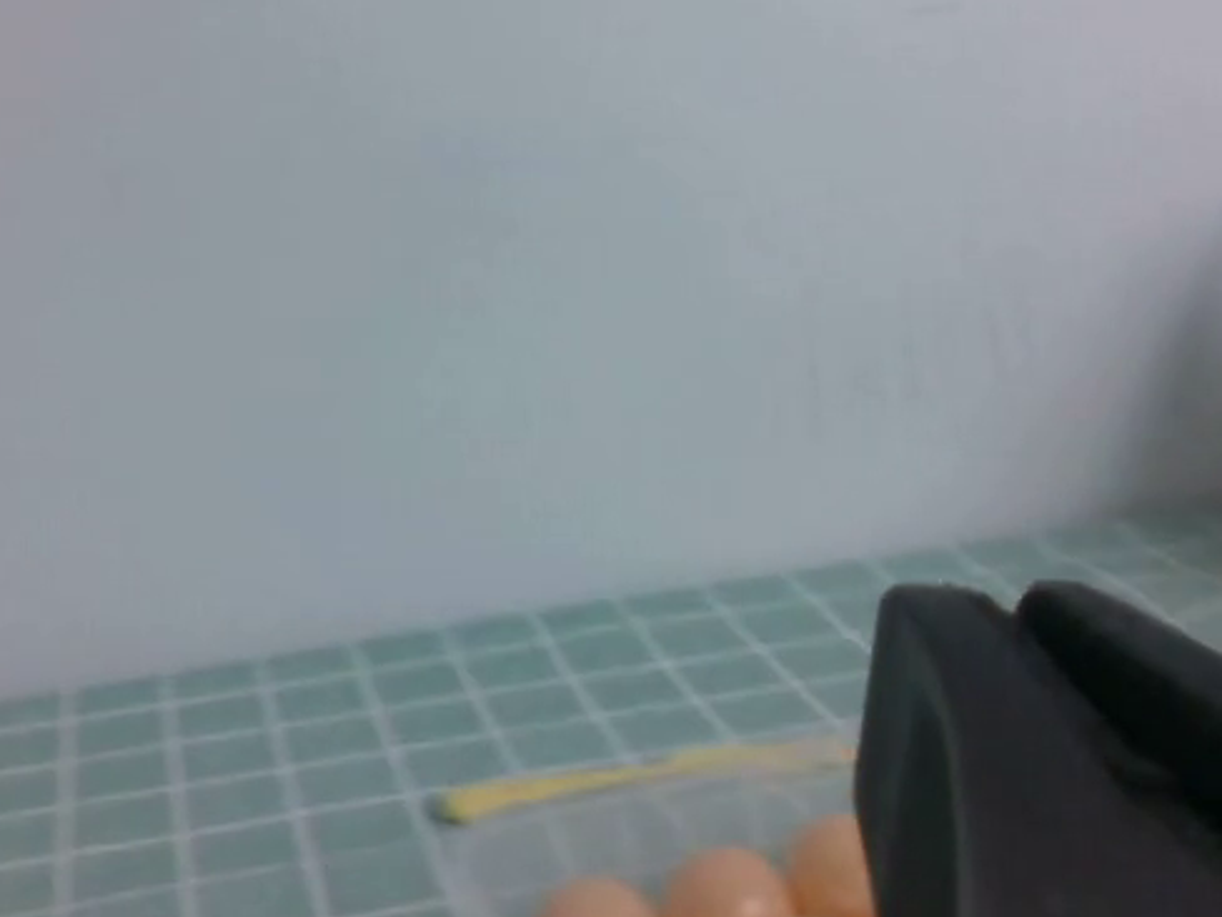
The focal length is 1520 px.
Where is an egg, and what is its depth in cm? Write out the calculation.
Pixel: (729, 898)
Opposite edges: (667, 903), (790, 903)
Span in the image = 790 - 667 = 123 px
Actual span ~ 3.6 cm
Distance = focal length * actual span / span in the image = 1520 * 3.6 / 123 = 44.5 cm
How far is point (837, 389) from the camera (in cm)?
73.7
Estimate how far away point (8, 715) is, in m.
0.693
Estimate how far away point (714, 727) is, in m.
0.625
